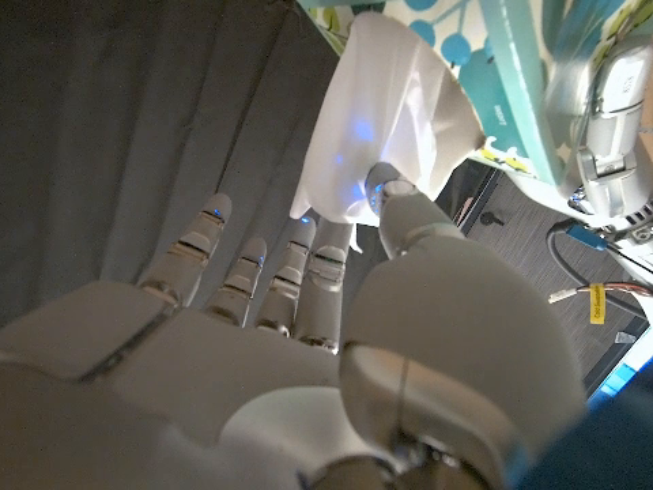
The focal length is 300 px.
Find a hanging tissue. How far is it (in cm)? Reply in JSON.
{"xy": [385, 110], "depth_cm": 11.5}
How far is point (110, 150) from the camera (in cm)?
54.6
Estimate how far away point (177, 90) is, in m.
0.552
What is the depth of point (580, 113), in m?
0.145
